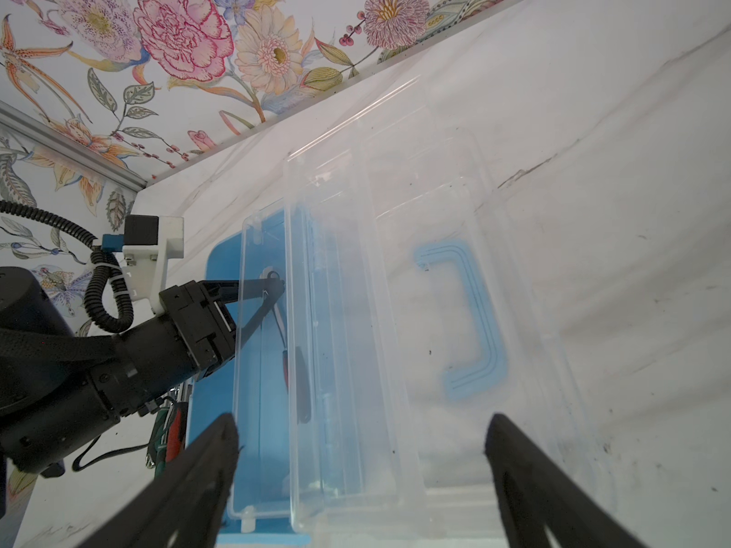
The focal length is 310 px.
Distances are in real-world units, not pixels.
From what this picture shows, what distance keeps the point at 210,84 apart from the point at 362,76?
0.865 ft

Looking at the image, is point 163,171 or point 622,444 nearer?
point 622,444

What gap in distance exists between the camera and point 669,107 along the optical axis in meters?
0.243

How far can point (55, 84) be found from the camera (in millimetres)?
523

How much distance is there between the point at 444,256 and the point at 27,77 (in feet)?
2.526

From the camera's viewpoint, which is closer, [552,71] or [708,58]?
[708,58]

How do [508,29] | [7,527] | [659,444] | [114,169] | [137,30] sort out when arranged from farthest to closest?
1. [114,169]
2. [7,527]
3. [137,30]
4. [508,29]
5. [659,444]

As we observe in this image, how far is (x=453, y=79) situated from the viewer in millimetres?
358

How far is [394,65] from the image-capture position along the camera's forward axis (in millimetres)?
417

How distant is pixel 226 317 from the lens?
262 mm

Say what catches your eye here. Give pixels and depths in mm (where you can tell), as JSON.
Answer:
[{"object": "blue handle", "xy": [484, 316], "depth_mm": 264}, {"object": "red handle", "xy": [286, 367]}]

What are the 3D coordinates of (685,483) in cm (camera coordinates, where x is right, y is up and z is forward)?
(18.3, -11.2, 18.6)

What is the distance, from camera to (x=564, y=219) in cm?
25.7

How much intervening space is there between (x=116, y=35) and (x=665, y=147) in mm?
688

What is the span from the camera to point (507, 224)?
27.8 centimetres

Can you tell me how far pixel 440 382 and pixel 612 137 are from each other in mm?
240

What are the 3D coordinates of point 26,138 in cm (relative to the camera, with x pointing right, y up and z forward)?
(-70.3, 26.3, 60.8)

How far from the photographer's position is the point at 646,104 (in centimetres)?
25.1
